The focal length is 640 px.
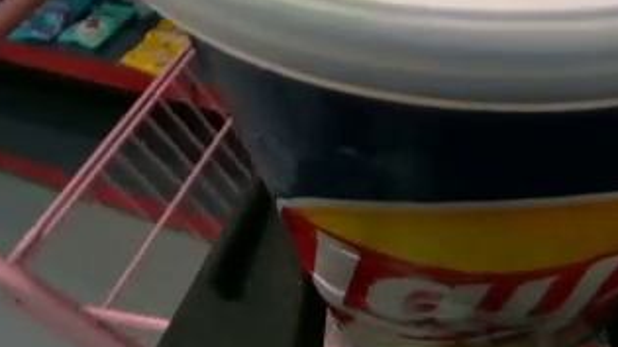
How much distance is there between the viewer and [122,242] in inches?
62.42

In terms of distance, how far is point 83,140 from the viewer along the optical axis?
173.3cm

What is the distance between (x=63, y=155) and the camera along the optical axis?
1735 millimetres

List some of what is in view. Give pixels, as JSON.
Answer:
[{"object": "dark chip can", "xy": [487, 161]}]

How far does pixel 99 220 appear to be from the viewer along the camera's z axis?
1639 mm

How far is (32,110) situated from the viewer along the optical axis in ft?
6.097

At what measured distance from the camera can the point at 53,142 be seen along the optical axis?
1.772 meters
